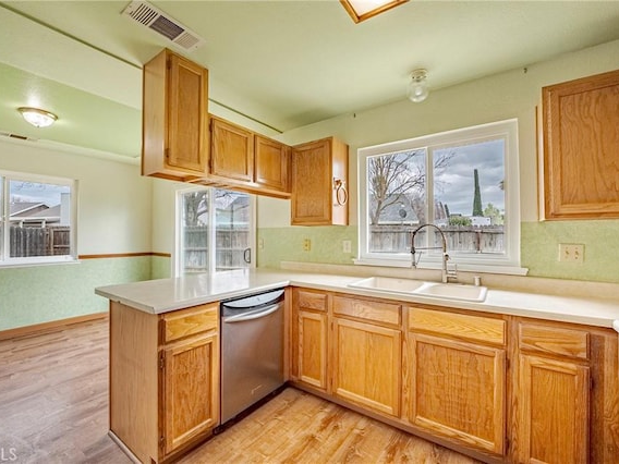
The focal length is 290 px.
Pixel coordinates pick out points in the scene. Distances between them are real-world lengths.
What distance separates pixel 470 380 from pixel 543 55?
2.07 m

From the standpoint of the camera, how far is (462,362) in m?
1.65

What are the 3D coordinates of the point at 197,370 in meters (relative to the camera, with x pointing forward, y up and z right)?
(1.65, -0.81, -0.65)

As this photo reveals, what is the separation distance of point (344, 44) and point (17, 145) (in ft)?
13.8

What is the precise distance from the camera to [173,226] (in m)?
4.62

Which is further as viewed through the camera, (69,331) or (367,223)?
(69,331)

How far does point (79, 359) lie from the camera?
285 cm

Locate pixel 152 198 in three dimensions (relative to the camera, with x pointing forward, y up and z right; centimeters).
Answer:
(496, 58, -276)

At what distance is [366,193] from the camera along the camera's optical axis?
2.75 metres

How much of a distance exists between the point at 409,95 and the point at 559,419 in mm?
2099

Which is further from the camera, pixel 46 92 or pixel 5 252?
pixel 5 252

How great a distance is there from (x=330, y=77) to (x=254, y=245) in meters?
1.99

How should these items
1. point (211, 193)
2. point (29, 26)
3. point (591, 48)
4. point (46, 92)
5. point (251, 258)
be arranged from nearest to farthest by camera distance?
1. point (29, 26)
2. point (591, 48)
3. point (46, 92)
4. point (251, 258)
5. point (211, 193)

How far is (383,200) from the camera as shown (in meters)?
2.70

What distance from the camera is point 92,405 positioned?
2096 millimetres

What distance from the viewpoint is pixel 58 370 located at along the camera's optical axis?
2614 millimetres

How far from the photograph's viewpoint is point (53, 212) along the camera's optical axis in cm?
383

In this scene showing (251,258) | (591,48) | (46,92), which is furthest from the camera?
(251,258)

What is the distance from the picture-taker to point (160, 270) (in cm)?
478

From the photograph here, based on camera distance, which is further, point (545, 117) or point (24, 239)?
point (24, 239)

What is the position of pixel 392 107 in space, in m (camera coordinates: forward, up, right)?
(2.55, 1.10, 0.73)

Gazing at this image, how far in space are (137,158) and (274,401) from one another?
396cm

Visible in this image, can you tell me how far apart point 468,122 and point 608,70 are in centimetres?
75
